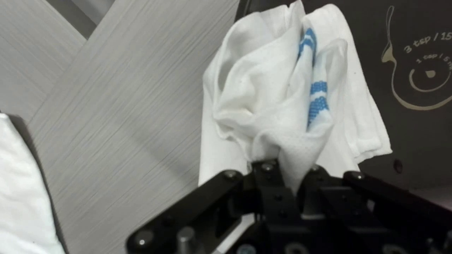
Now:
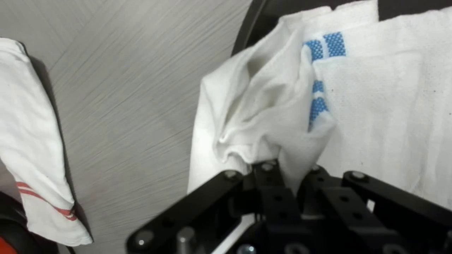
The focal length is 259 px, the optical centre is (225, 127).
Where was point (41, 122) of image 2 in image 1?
[24, 181]
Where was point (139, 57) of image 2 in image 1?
[127, 85]
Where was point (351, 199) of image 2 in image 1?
on the gripper
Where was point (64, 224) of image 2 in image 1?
out of view
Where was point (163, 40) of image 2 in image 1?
[149, 64]
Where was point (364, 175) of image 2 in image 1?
on the gripper
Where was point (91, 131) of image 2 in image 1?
[82, 174]
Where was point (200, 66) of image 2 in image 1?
[187, 79]
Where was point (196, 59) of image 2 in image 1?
[183, 74]
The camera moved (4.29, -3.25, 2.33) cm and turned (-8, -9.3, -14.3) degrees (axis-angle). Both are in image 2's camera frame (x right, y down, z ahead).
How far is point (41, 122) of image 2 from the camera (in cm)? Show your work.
Same point in image 1: (24, 181)
Lens distortion: small
With the camera's turn undone = (24, 181) rotated by (8, 9.3, 14.3) degrees = (83, 100)
Disparity in x = 83 - 41 = 42 px
Pixels from centre = 83 - 225 = -142 px
Depth = (focal length × move right - pixels from centre × move ahead) / disparity = (259 × 4.29 - (-142) × 2.33) / 42 = (1111.11 - (-330.86)) / 42 = 1441.97 / 42 = 34.3 cm
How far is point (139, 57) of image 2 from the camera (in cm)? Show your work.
Same point in image 1: (127, 85)
Lens distortion: small
With the camera's turn undone = (127, 85) rotated by (8, 9.3, 14.3) degrees = (187, 32)
Disparity in x = 187 - 139 = 48 px
Pixels from centre = 187 - 225 = -38 px
Depth = (focal length × move right - pixels from centre × move ahead) / disparity = (259 × 4.29 - (-38) × 2.33) / 48 = (1111.11 - (-88.54)) / 48 = 1199.65 / 48 = 25.0 cm
